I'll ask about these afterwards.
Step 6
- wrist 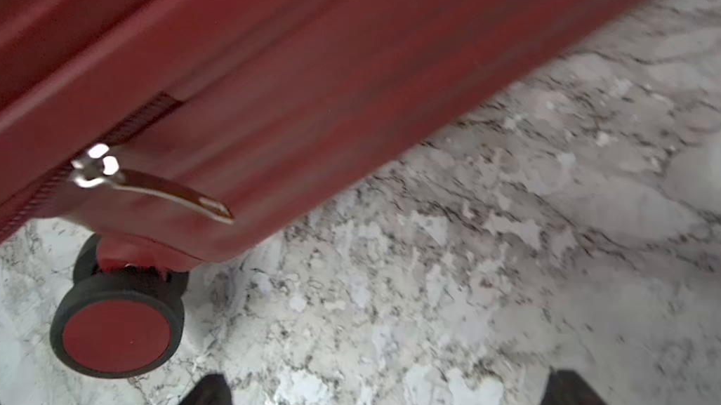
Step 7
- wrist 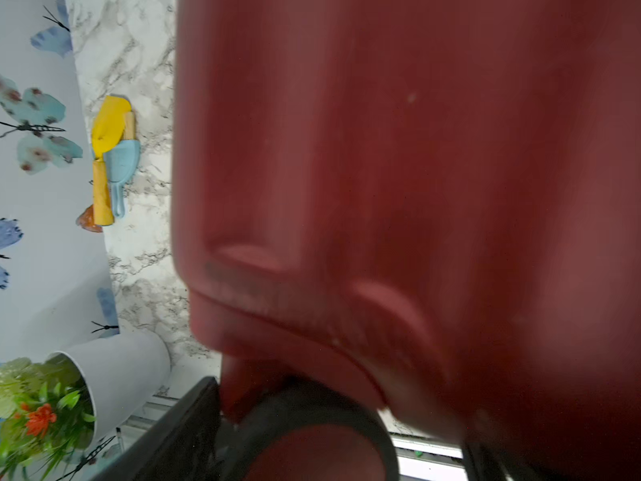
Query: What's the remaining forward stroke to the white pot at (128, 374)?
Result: 0.192 m
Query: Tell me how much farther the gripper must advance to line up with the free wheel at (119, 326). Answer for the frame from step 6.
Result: 0.077 m
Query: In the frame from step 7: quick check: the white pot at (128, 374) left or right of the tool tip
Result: Left
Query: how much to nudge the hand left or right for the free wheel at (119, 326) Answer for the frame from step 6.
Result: Left by 0.106 m
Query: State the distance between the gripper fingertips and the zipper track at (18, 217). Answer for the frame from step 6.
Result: 0.100 m
